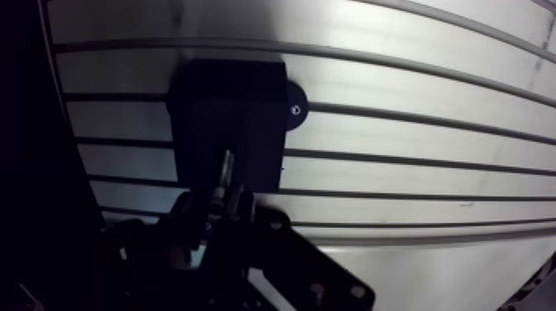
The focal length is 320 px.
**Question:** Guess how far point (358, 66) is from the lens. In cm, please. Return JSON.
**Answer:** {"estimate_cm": 24.3}

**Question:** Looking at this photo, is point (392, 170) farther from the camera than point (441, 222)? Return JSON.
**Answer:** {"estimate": false}

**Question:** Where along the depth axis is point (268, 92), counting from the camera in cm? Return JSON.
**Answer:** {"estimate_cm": 19.9}

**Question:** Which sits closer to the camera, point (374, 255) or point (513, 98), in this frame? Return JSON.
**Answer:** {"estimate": "point (513, 98)"}

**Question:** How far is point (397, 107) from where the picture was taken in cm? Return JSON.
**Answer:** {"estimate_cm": 26.5}

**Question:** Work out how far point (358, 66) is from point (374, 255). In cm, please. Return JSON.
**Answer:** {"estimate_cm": 25.2}

